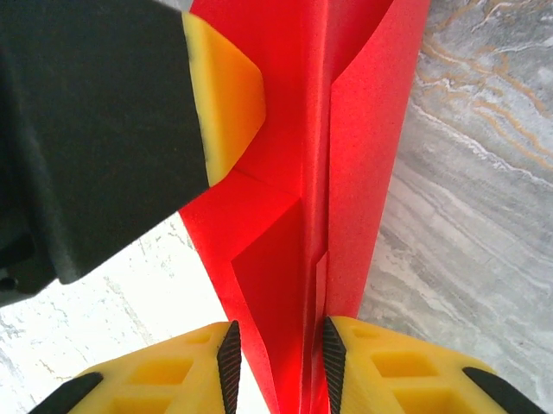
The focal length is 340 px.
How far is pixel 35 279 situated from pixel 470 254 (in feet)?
0.366

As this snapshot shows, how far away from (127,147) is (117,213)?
1.3 cm

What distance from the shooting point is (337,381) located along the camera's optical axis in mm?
76

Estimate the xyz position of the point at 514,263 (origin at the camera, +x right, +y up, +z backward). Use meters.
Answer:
(0.069, -0.016, -0.098)

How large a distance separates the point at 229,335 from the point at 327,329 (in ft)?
0.083

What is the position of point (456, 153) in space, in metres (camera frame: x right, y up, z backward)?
(0.054, 0.016, -0.100)

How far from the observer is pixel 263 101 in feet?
0.334

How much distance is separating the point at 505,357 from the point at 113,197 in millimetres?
116

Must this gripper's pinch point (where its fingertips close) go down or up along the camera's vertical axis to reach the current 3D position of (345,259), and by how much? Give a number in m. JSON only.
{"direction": "up", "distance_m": 0.020}

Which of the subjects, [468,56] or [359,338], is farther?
[468,56]

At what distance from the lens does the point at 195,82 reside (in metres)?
0.069

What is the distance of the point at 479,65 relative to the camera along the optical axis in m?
0.097

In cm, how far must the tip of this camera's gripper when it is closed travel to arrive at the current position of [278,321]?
1.7

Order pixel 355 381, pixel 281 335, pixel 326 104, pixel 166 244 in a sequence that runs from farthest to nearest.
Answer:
pixel 166 244, pixel 281 335, pixel 326 104, pixel 355 381

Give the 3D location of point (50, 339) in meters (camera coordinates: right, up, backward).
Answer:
(-0.108, -0.063, -0.158)

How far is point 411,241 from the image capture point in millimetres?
106

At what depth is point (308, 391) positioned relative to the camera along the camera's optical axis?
0.111 metres

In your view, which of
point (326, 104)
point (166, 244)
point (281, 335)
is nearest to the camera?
point (326, 104)

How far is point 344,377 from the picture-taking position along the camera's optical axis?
2.68 inches

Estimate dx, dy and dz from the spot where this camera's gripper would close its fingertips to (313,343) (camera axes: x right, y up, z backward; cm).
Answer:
(1.0, -0.8, -1.2)

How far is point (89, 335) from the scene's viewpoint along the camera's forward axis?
15.1 centimetres

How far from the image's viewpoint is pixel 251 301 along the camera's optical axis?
0.109 meters

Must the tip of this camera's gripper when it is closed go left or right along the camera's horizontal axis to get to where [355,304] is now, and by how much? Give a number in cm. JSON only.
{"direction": "right", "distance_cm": 2.4}

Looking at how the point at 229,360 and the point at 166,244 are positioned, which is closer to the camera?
the point at 229,360
